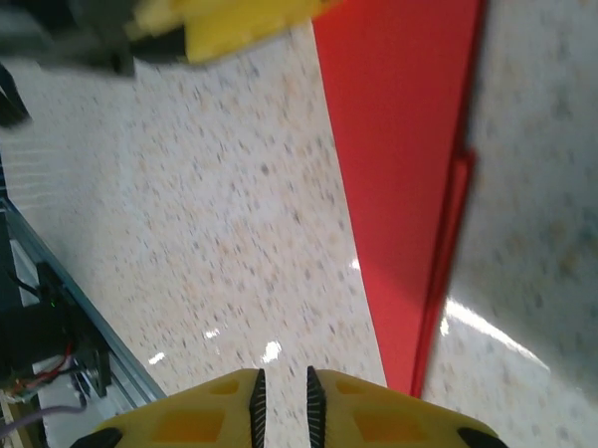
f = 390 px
Along the gripper's pointing direction, would the red sheet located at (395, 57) lie beyond a 0.9 inches advance? Yes.
Shift the hand to face the red sheet: how much over and up or down? Right 1.2 inches / up 2.8 inches.
